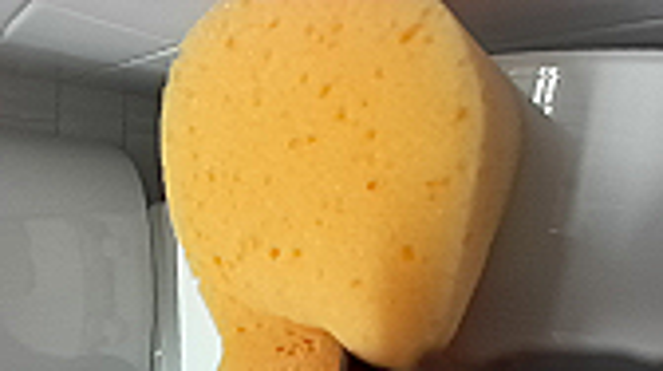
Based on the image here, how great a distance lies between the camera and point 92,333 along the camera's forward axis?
1.102ft

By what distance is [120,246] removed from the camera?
14.06 inches

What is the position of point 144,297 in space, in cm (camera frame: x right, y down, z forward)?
(-19.2, 11.8, 36.9)

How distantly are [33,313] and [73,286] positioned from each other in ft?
0.114

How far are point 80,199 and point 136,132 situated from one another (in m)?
0.187

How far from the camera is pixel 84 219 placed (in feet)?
1.113

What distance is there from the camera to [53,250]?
31.6 cm

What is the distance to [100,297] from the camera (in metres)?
0.340

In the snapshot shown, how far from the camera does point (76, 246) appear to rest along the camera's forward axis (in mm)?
330

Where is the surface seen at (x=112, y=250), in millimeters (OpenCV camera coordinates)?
(-214, 63, 351)

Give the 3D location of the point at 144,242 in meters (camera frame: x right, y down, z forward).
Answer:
(-0.194, 0.059, 0.374)

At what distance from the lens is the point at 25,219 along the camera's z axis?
30.6cm

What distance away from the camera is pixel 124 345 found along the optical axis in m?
0.358

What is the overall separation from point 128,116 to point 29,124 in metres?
0.112

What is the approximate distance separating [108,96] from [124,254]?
24.1 cm

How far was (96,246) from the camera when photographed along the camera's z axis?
1.119 ft
